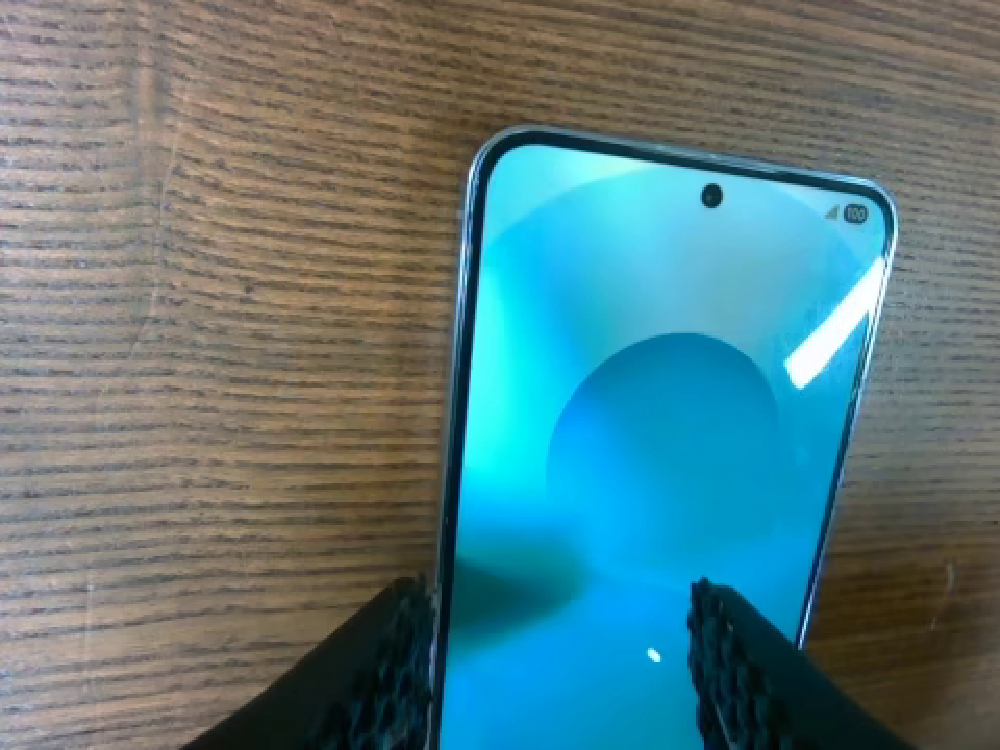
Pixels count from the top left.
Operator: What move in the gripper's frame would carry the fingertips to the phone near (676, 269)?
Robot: right: 1.6 centimetres, up: 4.3 centimetres, forward: 2.5 centimetres
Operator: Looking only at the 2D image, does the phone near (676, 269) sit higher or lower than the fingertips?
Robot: higher
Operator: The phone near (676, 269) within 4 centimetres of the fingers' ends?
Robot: no
